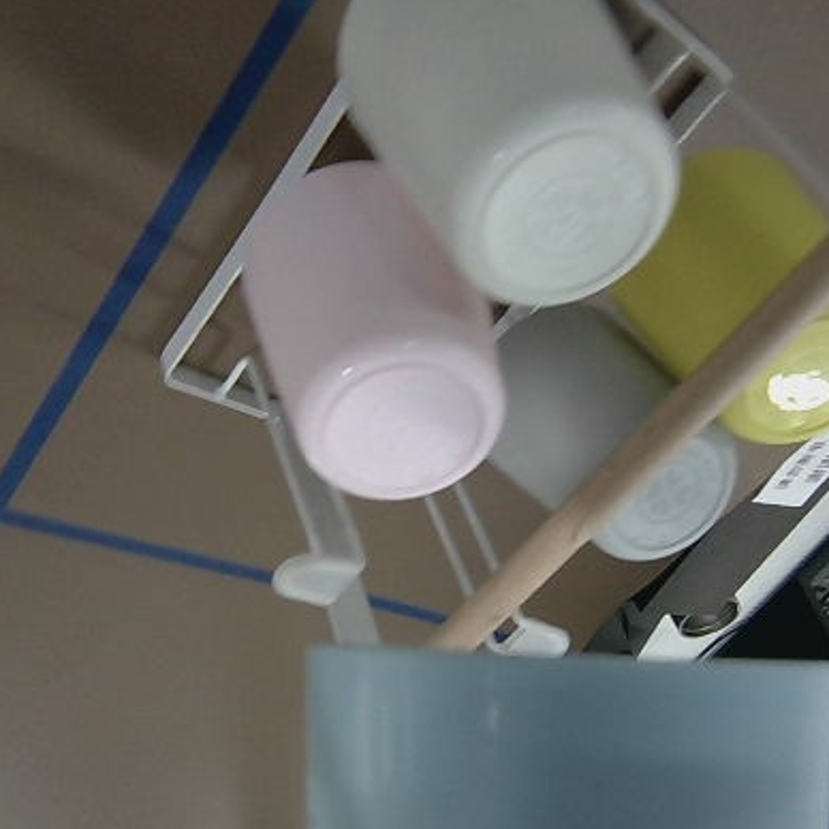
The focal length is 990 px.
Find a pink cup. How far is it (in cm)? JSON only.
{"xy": [377, 336], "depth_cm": 24.7}
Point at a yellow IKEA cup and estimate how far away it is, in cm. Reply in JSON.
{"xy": [742, 225], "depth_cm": 30.6}
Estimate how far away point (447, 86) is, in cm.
22.7
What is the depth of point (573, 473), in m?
0.340
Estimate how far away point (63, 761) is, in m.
0.618
